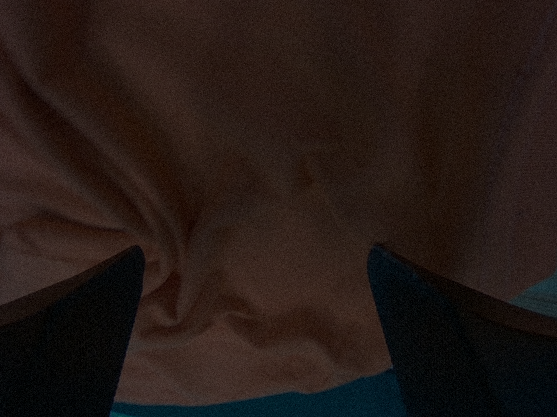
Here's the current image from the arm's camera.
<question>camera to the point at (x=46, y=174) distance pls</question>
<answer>6.3 inches</answer>
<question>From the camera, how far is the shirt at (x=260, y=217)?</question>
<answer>6.1 inches</answer>
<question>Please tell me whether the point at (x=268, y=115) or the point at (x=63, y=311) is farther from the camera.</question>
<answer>The point at (x=268, y=115)</answer>
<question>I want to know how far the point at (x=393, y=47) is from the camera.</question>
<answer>4.5 inches</answer>
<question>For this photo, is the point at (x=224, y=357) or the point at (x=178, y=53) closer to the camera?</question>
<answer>The point at (x=178, y=53)</answer>
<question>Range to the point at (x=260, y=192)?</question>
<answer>5.7 inches</answer>
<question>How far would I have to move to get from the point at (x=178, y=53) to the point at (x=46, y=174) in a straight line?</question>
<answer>3.4 inches</answer>
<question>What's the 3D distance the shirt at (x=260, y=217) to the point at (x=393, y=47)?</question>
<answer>3.1 inches</answer>
